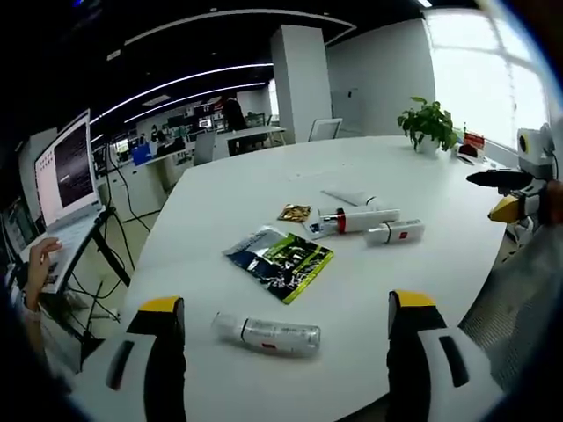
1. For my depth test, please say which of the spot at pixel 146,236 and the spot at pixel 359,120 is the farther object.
The spot at pixel 359,120
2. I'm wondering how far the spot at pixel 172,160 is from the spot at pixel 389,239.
Approx. 9.9ft
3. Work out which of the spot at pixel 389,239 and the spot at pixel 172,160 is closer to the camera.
The spot at pixel 389,239
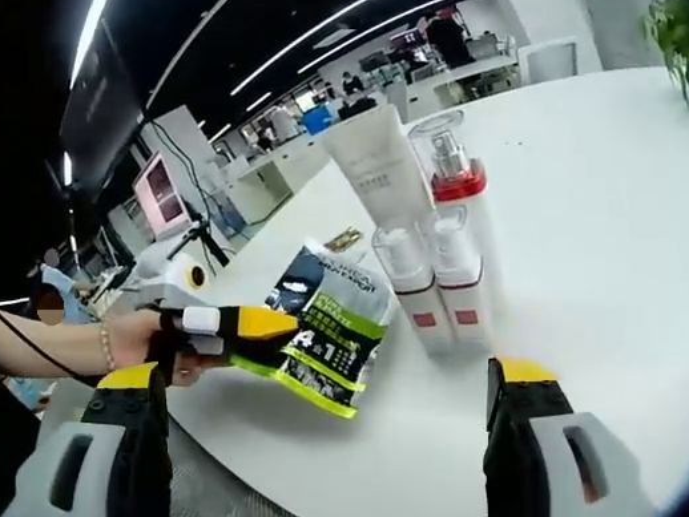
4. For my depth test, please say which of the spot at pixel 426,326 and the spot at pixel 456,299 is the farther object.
The spot at pixel 426,326
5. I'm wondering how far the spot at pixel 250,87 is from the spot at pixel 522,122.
Approx. 18.4ft
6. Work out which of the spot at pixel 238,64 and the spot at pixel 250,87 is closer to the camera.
The spot at pixel 238,64
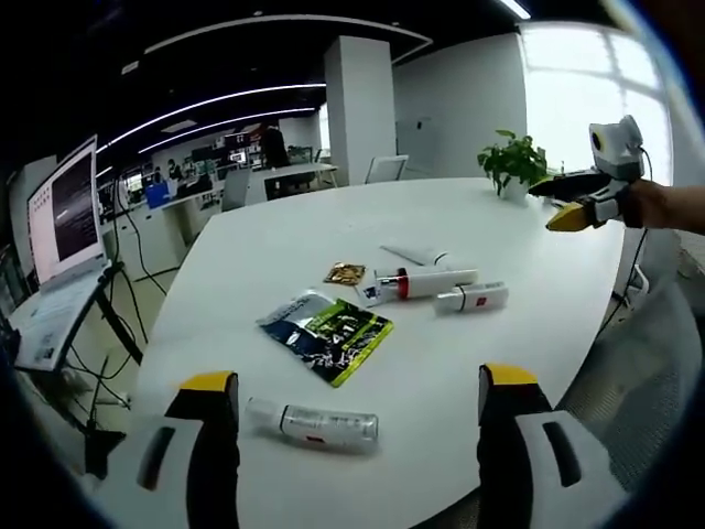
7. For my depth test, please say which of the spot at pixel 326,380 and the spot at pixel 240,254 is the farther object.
The spot at pixel 240,254
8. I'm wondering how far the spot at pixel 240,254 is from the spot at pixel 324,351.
Approx. 1.3ft
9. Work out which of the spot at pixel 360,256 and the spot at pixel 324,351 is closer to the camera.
The spot at pixel 324,351
